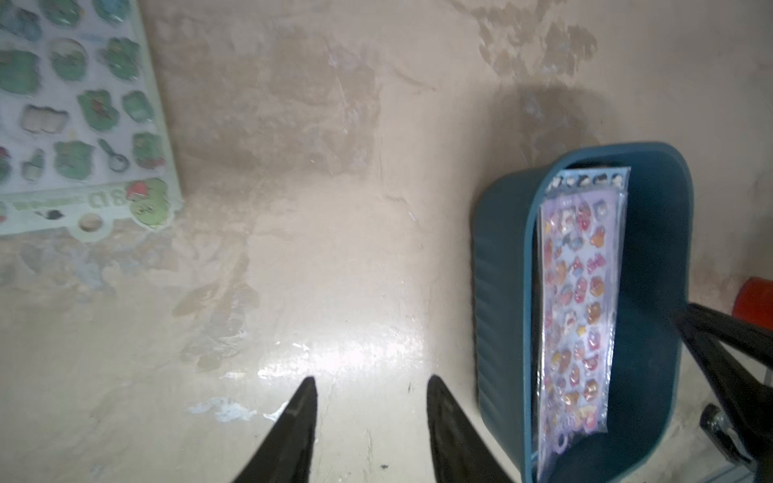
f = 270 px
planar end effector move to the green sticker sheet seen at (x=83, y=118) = Left by 151 millimetres / up by 75 millimetres
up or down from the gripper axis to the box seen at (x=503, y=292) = Down
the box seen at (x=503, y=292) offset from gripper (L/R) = Right by 91 millimetres
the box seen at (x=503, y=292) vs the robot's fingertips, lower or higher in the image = Higher
